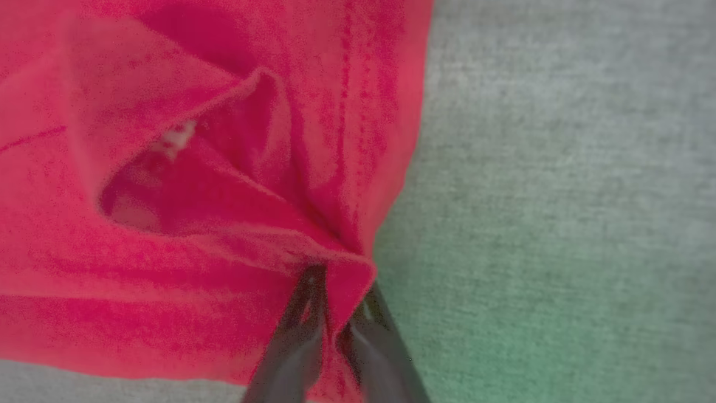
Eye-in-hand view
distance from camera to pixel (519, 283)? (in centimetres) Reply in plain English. Pixel (519, 283) sits about 9.2 centimetres away.
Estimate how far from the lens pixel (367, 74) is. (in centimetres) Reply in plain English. 8.4 centimetres.
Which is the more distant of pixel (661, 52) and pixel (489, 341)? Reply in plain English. Pixel (489, 341) is the farther one.
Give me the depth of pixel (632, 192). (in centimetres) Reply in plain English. The depth is 8.2 centimetres.
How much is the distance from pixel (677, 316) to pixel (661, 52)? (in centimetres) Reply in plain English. Around 5.8 centimetres, point to point.
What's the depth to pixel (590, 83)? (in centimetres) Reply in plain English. Its depth is about 7.9 centimetres.
